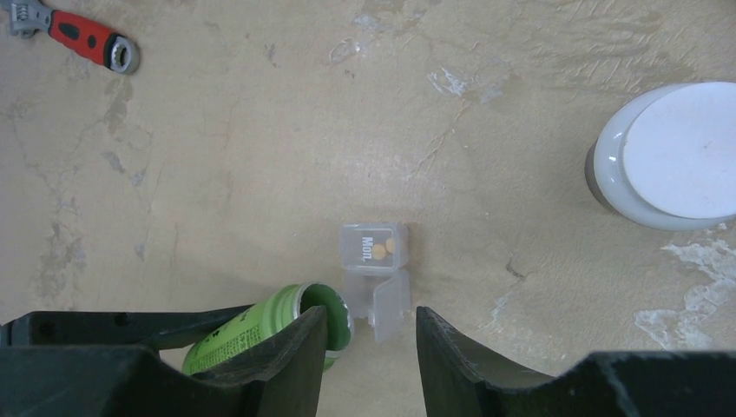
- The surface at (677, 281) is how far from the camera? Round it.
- Approx. 18 cm
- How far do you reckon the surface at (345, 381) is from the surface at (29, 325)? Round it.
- Approx. 18 cm
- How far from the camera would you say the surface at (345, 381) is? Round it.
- Approx. 27 cm
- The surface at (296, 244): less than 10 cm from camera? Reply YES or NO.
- NO
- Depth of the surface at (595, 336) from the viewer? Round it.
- Approx. 20 cm
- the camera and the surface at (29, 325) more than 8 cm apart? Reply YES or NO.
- YES
